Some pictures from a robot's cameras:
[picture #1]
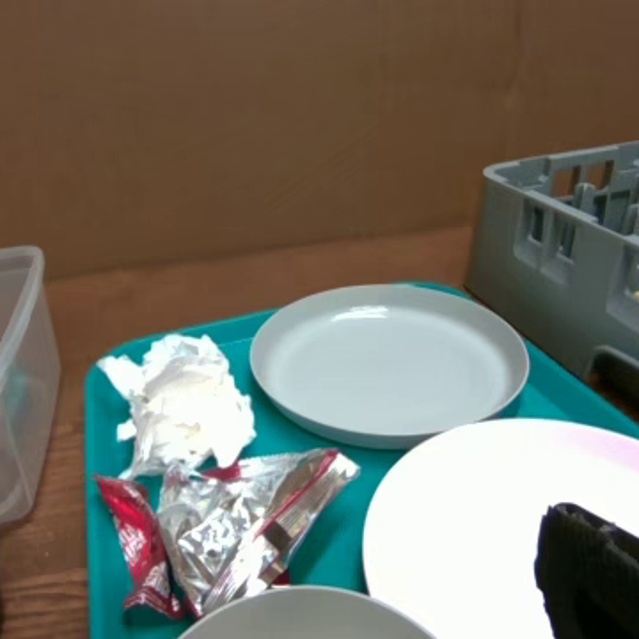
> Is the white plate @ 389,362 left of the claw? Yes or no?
no
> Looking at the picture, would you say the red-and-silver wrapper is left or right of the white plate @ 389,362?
left
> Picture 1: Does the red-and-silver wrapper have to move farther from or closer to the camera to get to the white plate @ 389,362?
farther
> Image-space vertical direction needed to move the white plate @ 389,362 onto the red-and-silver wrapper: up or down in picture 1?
down
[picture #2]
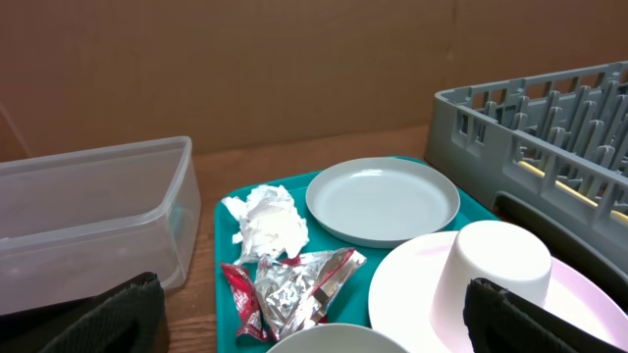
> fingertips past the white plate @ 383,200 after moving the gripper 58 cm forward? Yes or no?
yes
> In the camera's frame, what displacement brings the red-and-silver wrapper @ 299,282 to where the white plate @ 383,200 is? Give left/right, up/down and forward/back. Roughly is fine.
right by 10 cm, up by 6 cm and forward by 14 cm
